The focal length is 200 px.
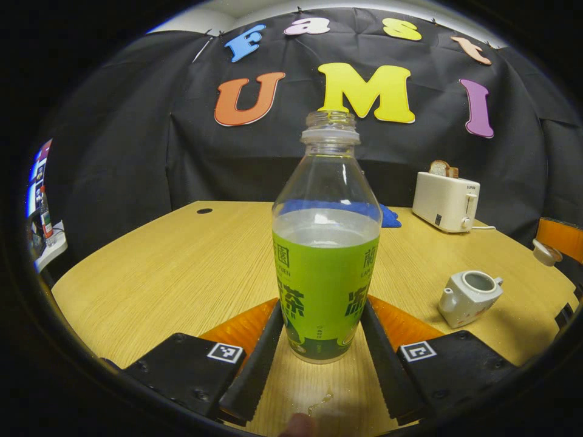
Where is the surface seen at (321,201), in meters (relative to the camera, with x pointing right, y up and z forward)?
(0.013, 0.009, 0.084)

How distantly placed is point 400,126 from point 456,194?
12.68 inches

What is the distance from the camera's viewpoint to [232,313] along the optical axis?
0.598 feet

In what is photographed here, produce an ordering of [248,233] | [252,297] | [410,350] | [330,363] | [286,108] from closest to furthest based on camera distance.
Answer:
[410,350] < [330,363] < [252,297] < [248,233] < [286,108]

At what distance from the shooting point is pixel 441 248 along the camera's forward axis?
29.2 cm

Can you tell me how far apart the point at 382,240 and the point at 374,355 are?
30.4cm

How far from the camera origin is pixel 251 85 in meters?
0.58

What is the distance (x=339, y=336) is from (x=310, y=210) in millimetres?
95

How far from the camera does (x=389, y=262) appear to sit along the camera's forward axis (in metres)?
0.27

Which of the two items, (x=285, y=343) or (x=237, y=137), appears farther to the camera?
(x=237, y=137)

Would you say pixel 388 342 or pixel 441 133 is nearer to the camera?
pixel 388 342

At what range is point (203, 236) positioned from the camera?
0.39m

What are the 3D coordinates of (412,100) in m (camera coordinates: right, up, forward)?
(0.379, 0.461, 0.440)

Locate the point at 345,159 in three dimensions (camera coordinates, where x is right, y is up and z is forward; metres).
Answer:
(0.025, 0.033, 0.088)

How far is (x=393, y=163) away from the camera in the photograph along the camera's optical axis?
52.8 centimetres

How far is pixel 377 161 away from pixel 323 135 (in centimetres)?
53.7

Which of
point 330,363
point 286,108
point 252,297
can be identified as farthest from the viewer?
point 286,108

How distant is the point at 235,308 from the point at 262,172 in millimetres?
556

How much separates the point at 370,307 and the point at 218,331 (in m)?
0.10

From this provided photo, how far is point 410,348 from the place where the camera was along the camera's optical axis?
0.06m

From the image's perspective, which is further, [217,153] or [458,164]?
[217,153]

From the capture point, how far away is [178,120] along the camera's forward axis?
65.7 cm

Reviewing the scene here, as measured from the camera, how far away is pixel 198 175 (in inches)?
28.65
